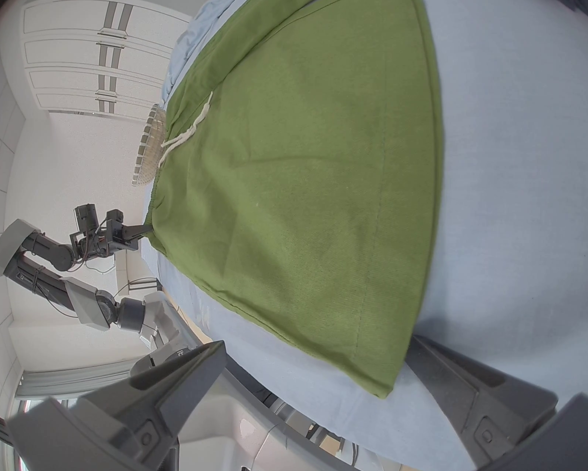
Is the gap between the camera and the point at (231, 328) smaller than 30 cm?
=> yes
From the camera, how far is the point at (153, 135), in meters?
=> 0.428 m
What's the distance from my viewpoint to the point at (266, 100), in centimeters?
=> 14.1 cm
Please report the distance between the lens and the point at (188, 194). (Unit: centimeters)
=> 22.0 cm
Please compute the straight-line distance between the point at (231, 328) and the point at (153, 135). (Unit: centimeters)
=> 55.2 cm
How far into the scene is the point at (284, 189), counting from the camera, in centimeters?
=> 11.8 cm
